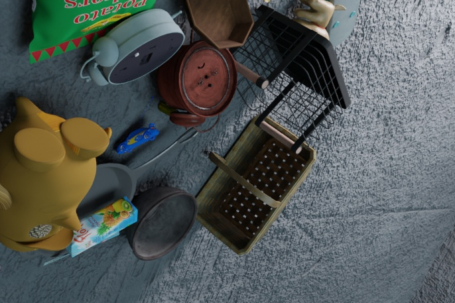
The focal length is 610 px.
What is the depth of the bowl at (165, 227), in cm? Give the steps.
Edge pixels: (157, 186), (157, 258)
Actual size parallel to the image plane: about 12.9 cm
Size in the image = 258 - 186 = 72 px
Depth = focal length * actual size / size in the image = 610 * 12.9 / 72 = 109.3 cm
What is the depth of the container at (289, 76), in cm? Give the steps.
Edge pixels: (232, 49), (332, 122)
Actual size parallel to the image plane: about 21.6 cm
Size in the image = sqrt((332 - 232)^2 + (122 - 49)^2) = 124 px
Depth = focal length * actual size / size in the image = 610 * 21.6 / 124 = 106.3 cm
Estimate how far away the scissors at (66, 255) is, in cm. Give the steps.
Edge pixels: (42, 262), (114, 237)
Actual size parallel to the image plane: about 12.4 cm
Size in the image = sqrt((114 - 42)^2 + (262 - 237)^2) = 76 px
Depth = focal length * actual size / size in the image = 610 * 12.4 / 76 = 99.5 cm
